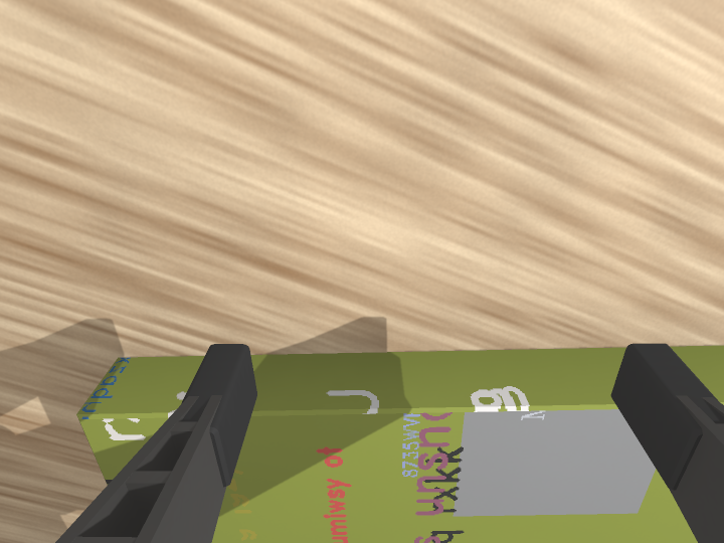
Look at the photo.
does the surface at <526, 168> sit further than 6 in away from the lens
True or false?
=> False
Please tell me the depth of the surface at <162, 400> as seen from the camera. Measure in inches.
=> 4 in
Tell me the distance from the viewpoint to the surface at <368, 510>. Measure in inches.
=> 5 in
What is the depth value of the surface at <156, 313> (inches)?
=> 5 in
Could you estimate how far the surface at <259, 402> is from the camera (inches)?
=> 4 in
Judging from the image, how far is the surface at <259, 402> from the surface at <162, 400> (inches)?
=> 1 in
What's the range from the camera to the surface at <720, 265> (inches)?
=> 4 in
